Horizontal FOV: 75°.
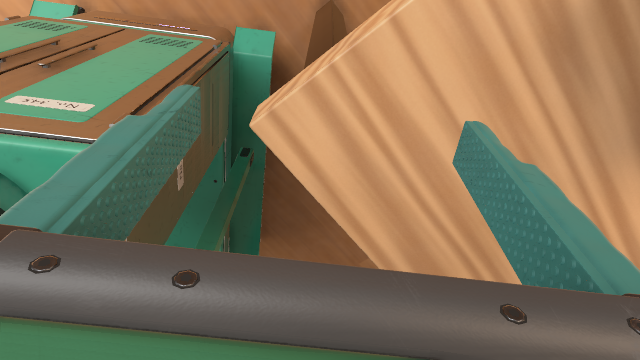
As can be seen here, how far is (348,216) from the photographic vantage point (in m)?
0.40

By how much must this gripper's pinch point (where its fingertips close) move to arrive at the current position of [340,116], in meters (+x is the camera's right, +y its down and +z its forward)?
(0.011, -0.026, 0.140)

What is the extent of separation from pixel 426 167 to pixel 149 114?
0.26 m

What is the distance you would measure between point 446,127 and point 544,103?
0.08m

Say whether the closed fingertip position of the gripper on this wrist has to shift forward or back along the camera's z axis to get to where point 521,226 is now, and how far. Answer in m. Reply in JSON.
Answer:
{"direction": "back", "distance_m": 0.066}

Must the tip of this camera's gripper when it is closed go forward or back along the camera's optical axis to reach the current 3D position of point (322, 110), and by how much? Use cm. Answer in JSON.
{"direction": "forward", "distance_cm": 13.7}

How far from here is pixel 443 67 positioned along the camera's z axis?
1.065ft

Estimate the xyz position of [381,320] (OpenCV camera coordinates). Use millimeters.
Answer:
(10, 24, 69)

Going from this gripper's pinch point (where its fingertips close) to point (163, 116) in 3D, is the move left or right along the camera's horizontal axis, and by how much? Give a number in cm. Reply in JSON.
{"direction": "left", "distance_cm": 6.6}

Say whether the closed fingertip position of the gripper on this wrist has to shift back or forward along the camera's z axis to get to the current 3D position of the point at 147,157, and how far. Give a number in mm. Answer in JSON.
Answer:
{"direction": "back", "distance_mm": 65}

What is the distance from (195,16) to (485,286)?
1093mm

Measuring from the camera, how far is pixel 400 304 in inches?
2.88

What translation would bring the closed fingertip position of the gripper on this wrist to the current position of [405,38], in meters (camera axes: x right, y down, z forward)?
(0.059, -0.081, 0.108)

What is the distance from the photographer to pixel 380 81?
331 millimetres

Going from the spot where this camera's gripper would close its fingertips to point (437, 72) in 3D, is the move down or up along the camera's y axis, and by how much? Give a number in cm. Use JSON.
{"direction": "up", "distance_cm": 5.8}

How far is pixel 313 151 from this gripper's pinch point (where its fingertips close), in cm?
15.6

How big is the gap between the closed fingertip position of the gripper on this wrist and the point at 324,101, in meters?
0.14

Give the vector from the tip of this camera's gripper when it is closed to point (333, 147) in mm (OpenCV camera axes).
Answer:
(6, -2, 154)

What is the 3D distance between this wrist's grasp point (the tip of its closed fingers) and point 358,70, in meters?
0.14

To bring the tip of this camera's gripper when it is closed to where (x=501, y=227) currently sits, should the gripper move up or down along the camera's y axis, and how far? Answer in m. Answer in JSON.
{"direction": "down", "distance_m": 0.044}
